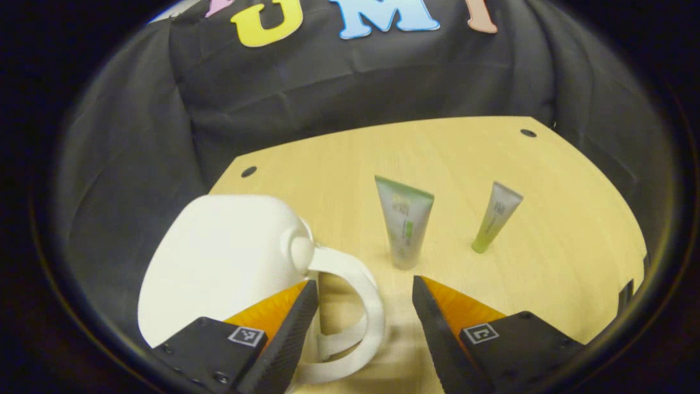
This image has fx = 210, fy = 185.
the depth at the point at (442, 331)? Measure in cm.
~7 cm
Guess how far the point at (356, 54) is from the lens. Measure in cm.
~65 cm
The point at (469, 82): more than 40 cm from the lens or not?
Yes
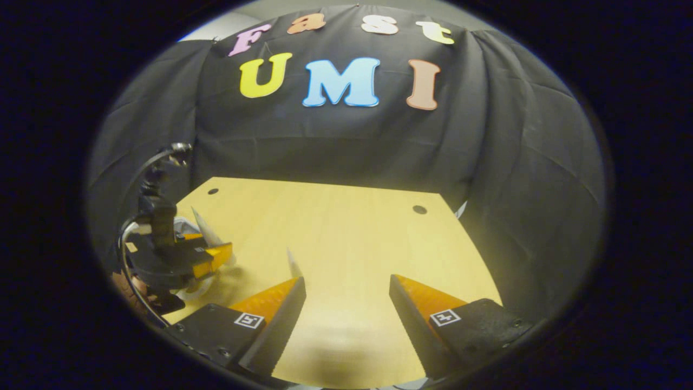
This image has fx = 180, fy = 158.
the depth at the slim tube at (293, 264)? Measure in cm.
~35 cm
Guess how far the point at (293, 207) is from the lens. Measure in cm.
~54 cm
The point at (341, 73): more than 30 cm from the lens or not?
Yes
